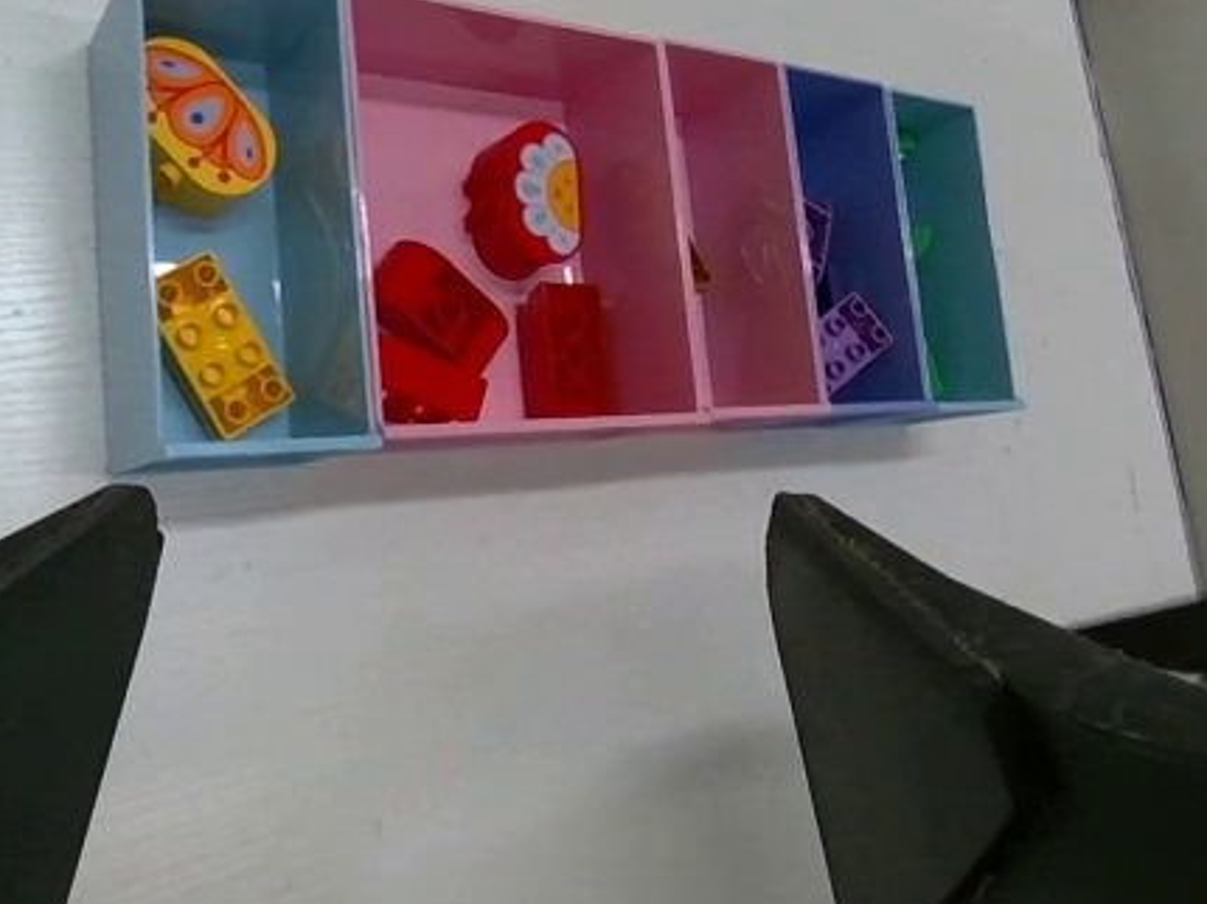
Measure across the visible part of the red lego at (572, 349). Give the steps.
Real span ≈ 4.0 cm
Edges: (519, 354), (608, 347)
Apparent span = √((608 - 519)² + (354 - 347)²) = 89 px
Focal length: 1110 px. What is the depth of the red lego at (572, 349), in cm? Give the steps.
Distance = focal length · real span / apparent span = 1110 · 4.0 / 89 = 49.9 cm
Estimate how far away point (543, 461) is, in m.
0.497
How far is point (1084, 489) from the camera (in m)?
0.721
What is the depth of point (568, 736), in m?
0.481
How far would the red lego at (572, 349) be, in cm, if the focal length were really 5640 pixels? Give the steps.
Distance = focal length · real span / apparent span = 5640 · 4.0 / 89 = 253.5 cm
